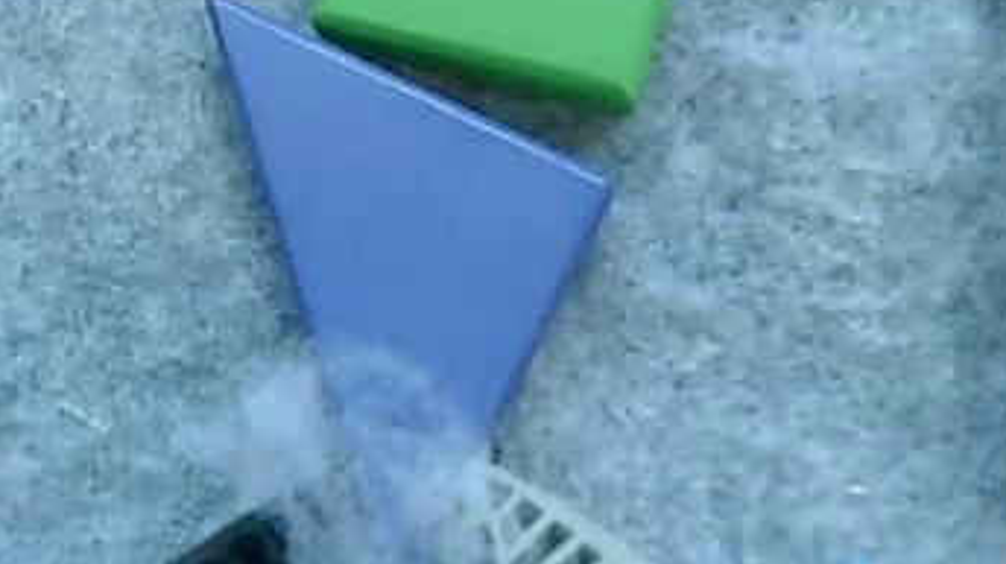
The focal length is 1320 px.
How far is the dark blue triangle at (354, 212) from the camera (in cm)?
13.1
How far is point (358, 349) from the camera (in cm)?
12.6
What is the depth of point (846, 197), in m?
0.14
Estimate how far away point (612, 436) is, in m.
0.13
